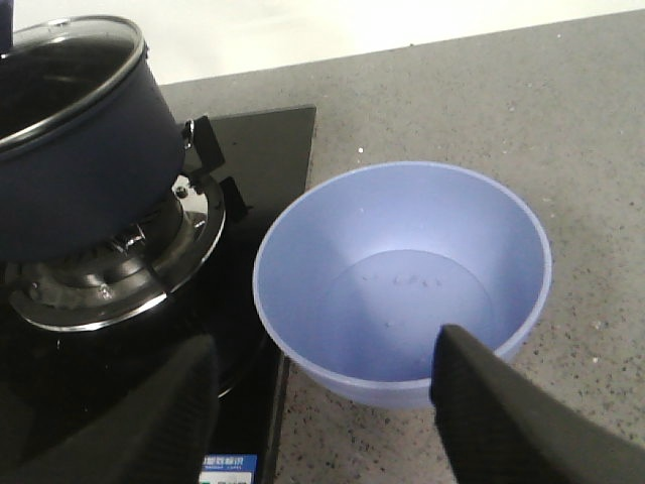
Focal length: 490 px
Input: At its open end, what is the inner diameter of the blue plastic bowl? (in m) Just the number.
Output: 0.145
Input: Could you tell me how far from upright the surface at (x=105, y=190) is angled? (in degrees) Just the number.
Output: 3
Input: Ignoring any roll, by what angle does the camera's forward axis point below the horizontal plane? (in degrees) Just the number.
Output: 45
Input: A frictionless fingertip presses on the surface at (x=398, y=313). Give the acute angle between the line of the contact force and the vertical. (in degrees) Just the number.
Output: 2
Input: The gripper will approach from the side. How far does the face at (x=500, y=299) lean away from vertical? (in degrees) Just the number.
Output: 23
